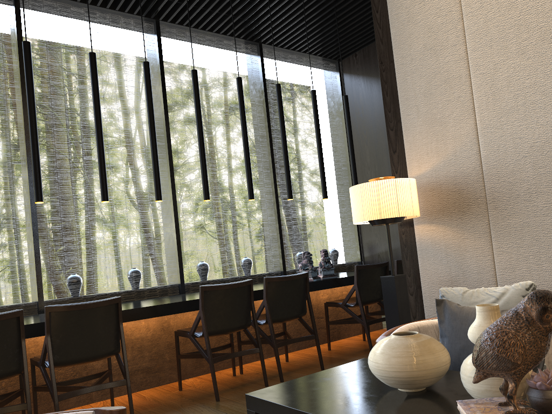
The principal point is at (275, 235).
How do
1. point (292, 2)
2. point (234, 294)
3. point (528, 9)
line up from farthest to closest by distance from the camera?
1. point (292, 2)
2. point (234, 294)
3. point (528, 9)

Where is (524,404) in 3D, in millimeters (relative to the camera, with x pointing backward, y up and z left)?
(-1061, -375, -553)

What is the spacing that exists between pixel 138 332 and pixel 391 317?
2229 mm

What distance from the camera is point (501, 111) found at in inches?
95.5

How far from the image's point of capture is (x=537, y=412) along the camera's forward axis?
1.13 metres

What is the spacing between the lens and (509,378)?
1024 mm

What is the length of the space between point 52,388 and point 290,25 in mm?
5138

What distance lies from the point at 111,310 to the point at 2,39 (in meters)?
3.37

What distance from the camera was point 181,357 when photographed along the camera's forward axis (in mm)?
3776

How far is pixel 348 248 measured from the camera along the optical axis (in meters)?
7.49

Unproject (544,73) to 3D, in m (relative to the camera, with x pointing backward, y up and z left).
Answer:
(-2.25, 0.76, -1.27)

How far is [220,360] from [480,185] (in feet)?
7.02

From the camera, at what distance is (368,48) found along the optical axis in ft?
23.0

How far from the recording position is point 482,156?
8.27 feet

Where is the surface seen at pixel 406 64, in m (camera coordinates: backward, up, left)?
(-2.87, 1.03, -0.79)

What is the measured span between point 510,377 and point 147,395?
3251 millimetres

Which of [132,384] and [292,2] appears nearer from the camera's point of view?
[132,384]

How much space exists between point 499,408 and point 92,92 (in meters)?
3.89

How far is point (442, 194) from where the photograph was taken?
2.72 meters

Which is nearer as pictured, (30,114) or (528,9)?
(528,9)

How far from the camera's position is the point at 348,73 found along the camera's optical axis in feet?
24.1

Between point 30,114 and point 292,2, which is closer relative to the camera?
point 30,114

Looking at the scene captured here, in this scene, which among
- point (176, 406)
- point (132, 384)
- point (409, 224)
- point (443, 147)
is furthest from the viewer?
point (132, 384)
